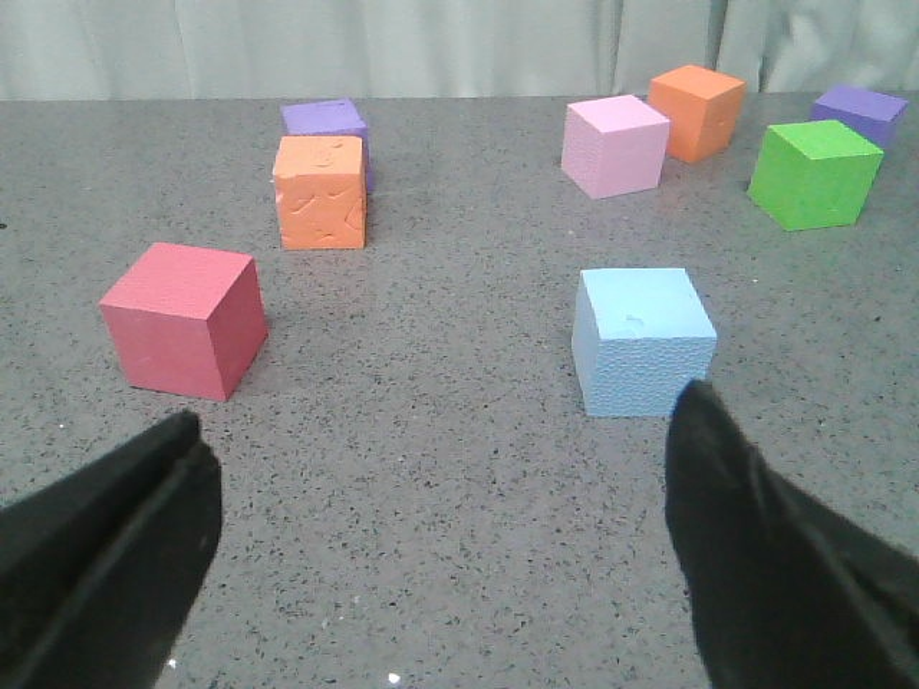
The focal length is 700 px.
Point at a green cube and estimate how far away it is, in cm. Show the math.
Pixel: (814, 172)
Endpoints: (790, 229), (833, 121)
Span in the image = √((833 - 790)² + (229 - 121)²) = 116 px
Actual span ≈ 9.3 cm
Depth = focal length · actual span / span in the image = 700 · 9.3 / 116 = 56.1 cm
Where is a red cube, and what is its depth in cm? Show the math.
Pixel: (183, 315)
Endpoints: (100, 308), (266, 331)
Span in the image = √((266 - 100)² + (331 - 308)²) = 168 px
Actual span ≈ 9.4 cm
Depth = focal length · actual span / span in the image = 700 · 9.4 / 168 = 39.2 cm
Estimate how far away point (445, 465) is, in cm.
36.4
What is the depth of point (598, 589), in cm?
31.2
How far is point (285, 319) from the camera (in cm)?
45.6
